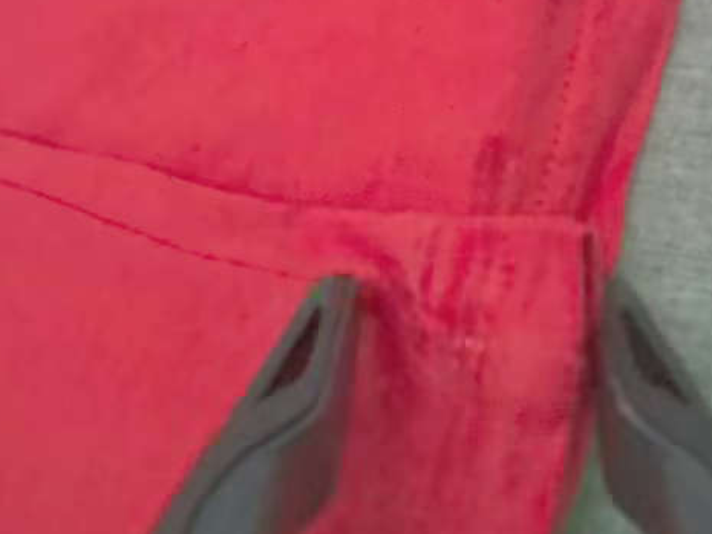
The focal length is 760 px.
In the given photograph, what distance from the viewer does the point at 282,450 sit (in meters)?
0.082

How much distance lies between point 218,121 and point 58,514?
0.234 feet

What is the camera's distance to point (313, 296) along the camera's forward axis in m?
0.103

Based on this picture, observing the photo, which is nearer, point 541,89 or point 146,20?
point 541,89

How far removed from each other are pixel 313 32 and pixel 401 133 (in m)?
0.028

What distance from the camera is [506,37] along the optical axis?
0.120 meters

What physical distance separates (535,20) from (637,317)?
5.4cm

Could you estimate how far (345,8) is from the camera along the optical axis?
13.4cm

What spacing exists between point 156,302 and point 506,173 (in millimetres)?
63

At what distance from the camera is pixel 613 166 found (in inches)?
4.46

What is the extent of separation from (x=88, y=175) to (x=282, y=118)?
38mm

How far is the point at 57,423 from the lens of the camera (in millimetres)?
134

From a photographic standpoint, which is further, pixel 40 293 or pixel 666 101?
pixel 40 293

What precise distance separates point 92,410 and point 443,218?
0.067m

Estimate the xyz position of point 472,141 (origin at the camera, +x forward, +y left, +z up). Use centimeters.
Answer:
(11.8, -1.8, 2.0)

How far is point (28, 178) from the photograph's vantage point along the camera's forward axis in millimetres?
148

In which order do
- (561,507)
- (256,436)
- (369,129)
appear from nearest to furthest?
1. (256,436)
2. (561,507)
3. (369,129)

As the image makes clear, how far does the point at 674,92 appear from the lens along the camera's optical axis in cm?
11.4

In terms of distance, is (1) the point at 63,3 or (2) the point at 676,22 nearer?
(2) the point at 676,22

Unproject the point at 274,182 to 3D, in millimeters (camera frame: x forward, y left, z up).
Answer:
(131, 14, 15)

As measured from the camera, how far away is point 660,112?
0.372ft

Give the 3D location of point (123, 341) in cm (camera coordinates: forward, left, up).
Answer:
(13.3, 3.9, -1.2)

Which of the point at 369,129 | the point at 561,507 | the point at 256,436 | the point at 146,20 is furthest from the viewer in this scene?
the point at 146,20
